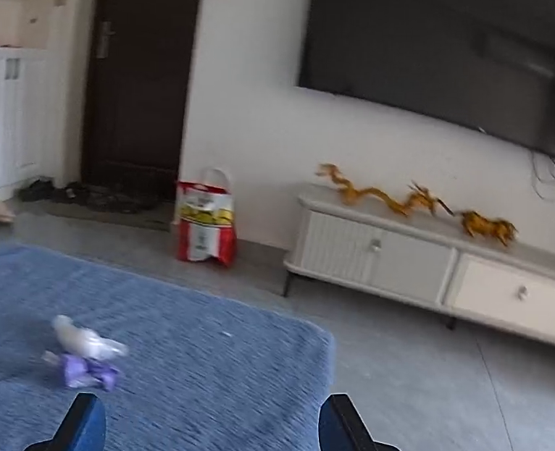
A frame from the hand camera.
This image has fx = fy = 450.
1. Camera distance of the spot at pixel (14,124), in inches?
89.7
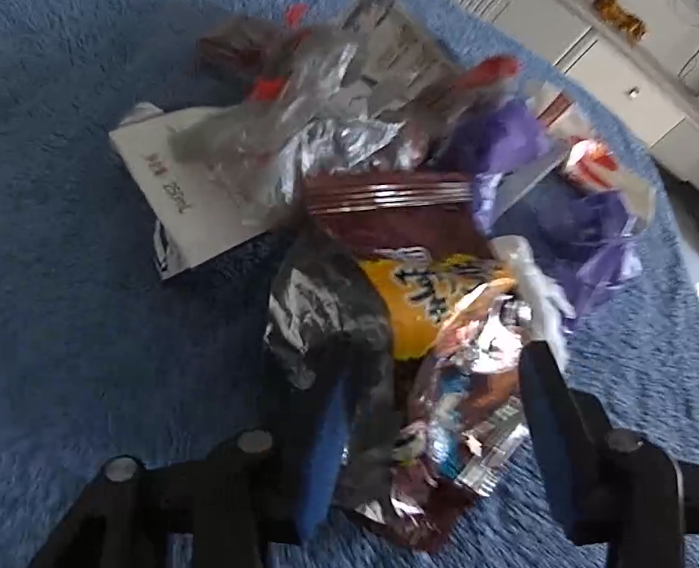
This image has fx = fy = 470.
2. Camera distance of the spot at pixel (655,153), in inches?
62.4
